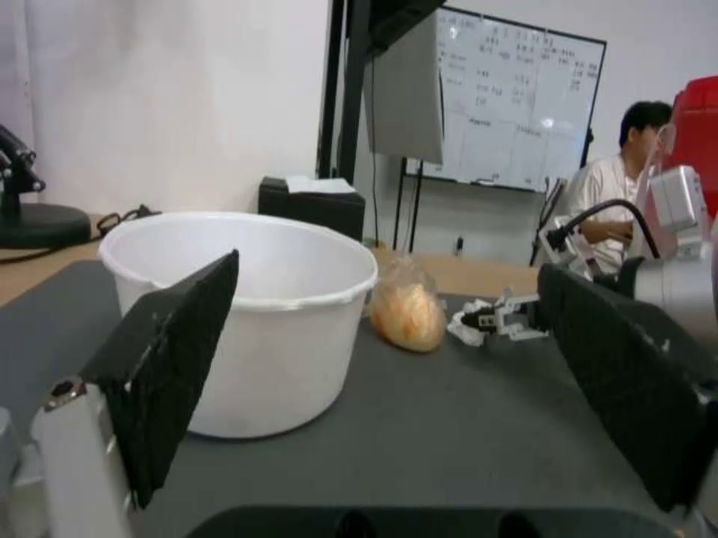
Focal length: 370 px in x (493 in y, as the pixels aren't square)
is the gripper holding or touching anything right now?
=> No, it's empty
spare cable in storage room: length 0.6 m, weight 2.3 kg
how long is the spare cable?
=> The spare cable is 0.6 m long.
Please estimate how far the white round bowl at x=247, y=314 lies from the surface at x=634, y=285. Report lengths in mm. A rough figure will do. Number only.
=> 344
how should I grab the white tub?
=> Pinch its rim gently from above
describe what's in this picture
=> A wrist camera view between two black gripper fingers shows a white tub and a clear plastic bag on a dark tabletop, with another robot gripper, a whiteboard and a seated person behind.
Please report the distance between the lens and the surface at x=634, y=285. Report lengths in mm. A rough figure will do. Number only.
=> 334
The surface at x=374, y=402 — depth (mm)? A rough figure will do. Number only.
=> 335
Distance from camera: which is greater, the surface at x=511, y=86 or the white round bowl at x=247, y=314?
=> surface at x=511, y=86
